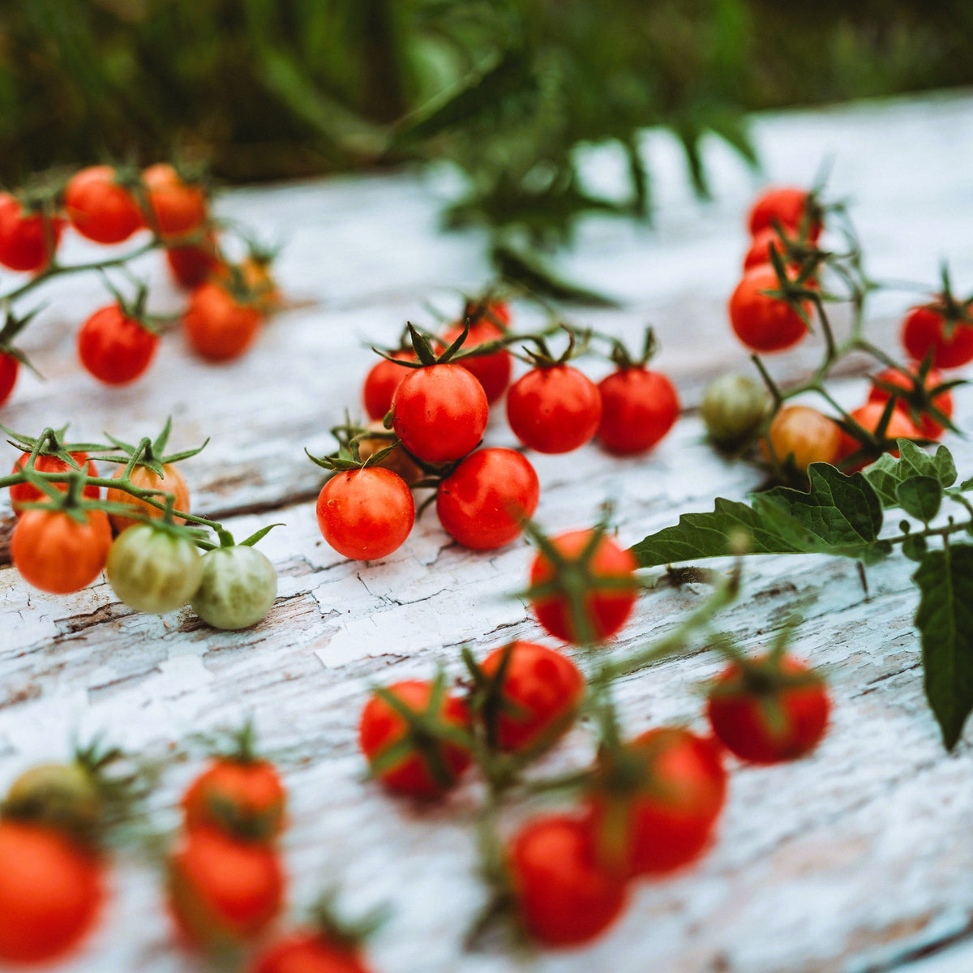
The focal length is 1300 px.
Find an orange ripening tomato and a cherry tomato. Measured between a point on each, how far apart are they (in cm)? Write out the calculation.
Orange ripening tomato: pixel (60, 549), depth ≈ 29.8 cm
Cherry tomato: pixel (657, 801), depth ≈ 25.0 cm
Offset across the image ≈ 13.8 cm
Depth offset = 29.8 - 25.0 = 4.8 cm
Straight-line distance = √(offset across the image² + depth offset²) = √(13.8² + 4.8²) = 14.6 cm
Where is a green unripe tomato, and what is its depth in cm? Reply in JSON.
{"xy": [154, 568], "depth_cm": 29.6}
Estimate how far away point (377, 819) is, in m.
0.283
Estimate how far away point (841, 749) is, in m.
0.299
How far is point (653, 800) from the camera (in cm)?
25.0
